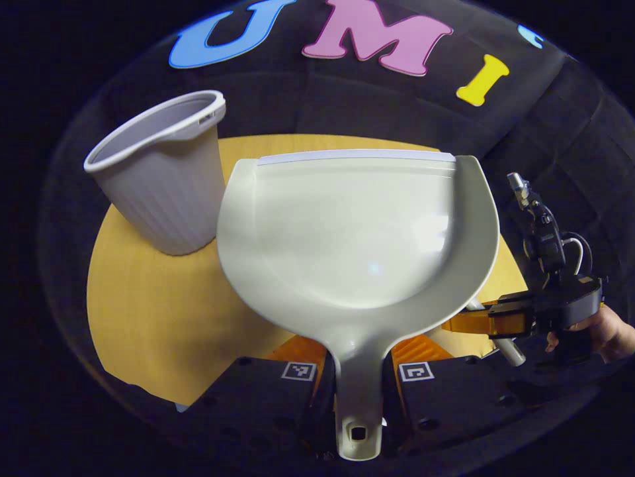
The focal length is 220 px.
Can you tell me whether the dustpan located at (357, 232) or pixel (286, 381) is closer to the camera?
pixel (286, 381)

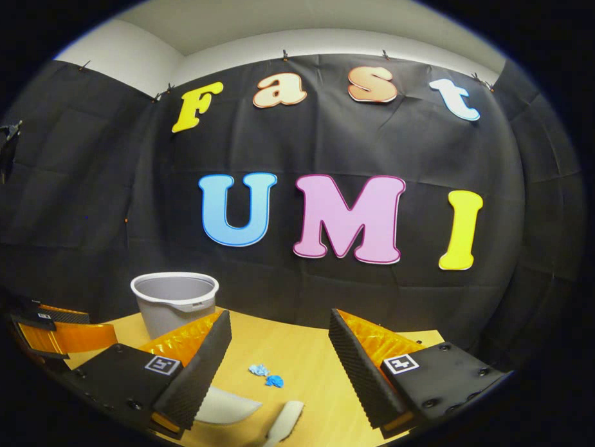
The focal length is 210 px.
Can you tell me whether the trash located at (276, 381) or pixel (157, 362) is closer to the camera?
pixel (157, 362)

